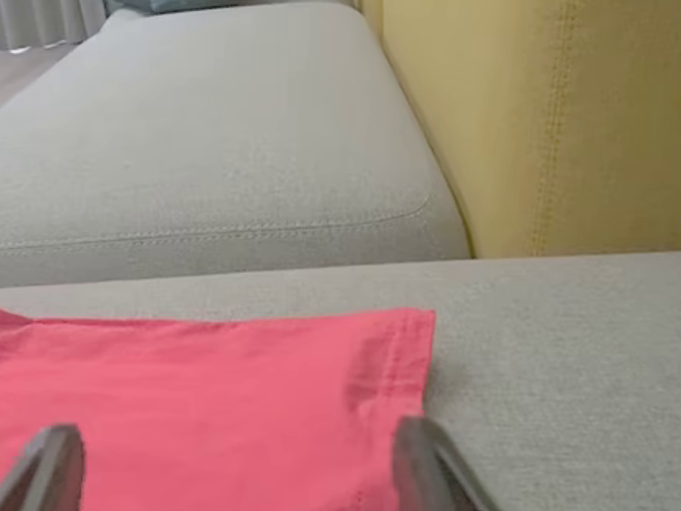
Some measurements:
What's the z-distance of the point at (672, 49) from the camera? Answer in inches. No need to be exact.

Roughly 21 in

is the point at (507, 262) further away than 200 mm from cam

Yes

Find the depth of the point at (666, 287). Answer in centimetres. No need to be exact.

Roughly 43 cm

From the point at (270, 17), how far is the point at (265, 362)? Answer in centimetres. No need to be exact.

Roughly 116 cm

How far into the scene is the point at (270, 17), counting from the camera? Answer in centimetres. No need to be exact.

Roughly 140 cm

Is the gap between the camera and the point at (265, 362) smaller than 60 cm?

Yes

